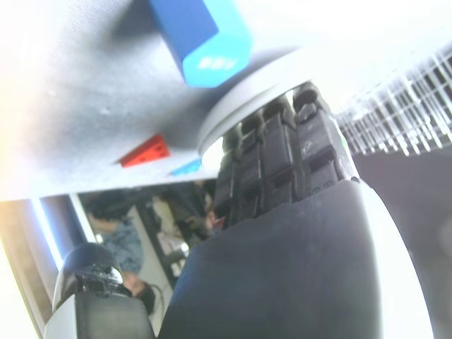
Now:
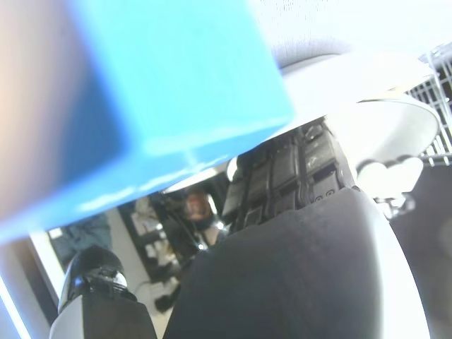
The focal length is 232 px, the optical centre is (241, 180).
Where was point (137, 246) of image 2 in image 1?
[163, 264]
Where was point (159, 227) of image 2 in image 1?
[184, 246]
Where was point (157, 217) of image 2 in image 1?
[181, 235]
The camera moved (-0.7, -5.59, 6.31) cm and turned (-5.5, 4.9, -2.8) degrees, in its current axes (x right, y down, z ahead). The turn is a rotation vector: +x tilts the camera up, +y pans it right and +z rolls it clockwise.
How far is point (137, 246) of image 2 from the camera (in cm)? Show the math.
Match in image 1: (163, 264)
Lens distortion: small
Corrected for the turn = (163, 264) rotated by (5.5, -4.9, 2.8) degrees = (139, 238)
Disparity in y = 238 - 246 = -8 px, too small to triangulate
Estimated depth ≈ 215.3 cm
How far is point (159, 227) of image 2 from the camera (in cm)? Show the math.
Match in image 1: (184, 246)
Lens distortion: small
Corrected for the turn = (184, 246) rotated by (5.5, -4.9, 2.8) degrees = (161, 221)
Disparity in y = 221 - 227 = -6 px, too small to triangulate
Estimated depth ≈ 218.9 cm
